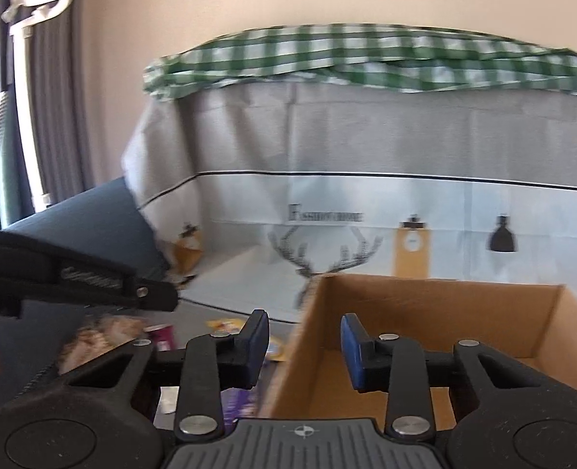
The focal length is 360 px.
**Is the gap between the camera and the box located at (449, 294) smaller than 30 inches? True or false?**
true

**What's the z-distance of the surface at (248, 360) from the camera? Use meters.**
0.10 meters

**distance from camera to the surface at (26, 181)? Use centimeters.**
71 centimeters

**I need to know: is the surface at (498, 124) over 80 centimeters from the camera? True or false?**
false

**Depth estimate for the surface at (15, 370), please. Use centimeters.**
29 centimeters

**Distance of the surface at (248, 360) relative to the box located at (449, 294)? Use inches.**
12 inches

